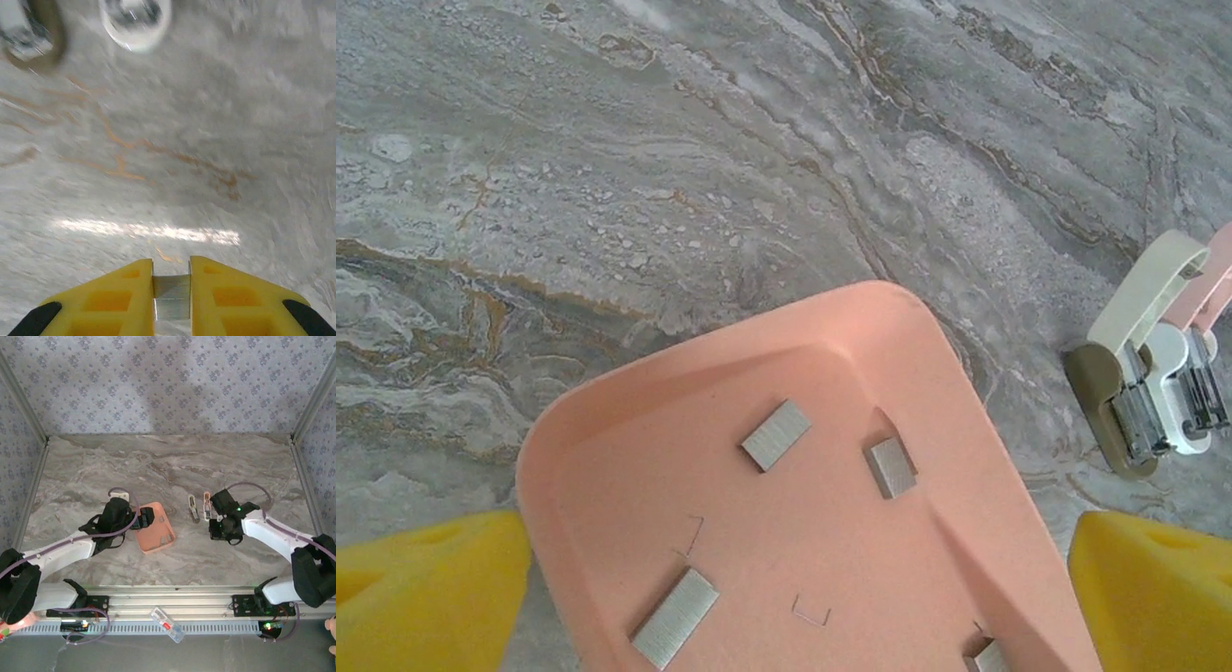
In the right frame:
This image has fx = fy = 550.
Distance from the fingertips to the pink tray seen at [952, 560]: 132 millimeters.
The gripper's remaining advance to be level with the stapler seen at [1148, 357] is 155 millimeters.
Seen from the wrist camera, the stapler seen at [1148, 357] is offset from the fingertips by 161 millimeters to the right.
